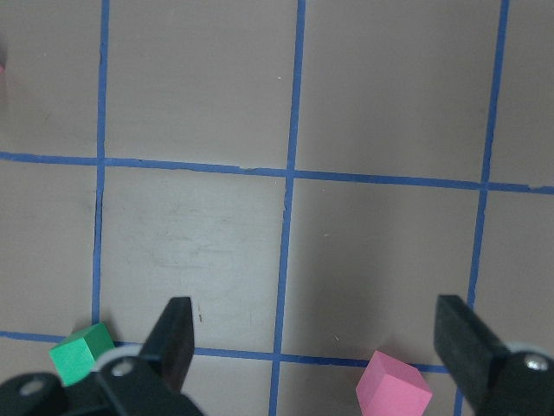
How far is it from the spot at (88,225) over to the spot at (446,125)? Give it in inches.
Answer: My estimate is 18.2 inches.
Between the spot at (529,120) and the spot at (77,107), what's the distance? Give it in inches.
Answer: It's about 21.8 inches.
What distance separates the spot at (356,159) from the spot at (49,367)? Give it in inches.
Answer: It comes to 19.1 inches.
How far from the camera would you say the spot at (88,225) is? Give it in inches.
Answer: Approximately 20.3 inches.
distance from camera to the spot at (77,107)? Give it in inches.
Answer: I'd say 19.8 inches.
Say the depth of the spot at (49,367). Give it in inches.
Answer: I'd estimate 21.0 inches.
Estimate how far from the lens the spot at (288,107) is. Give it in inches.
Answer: Close to 19.5 inches.
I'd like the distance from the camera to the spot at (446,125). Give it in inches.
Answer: It's 19.3 inches away.
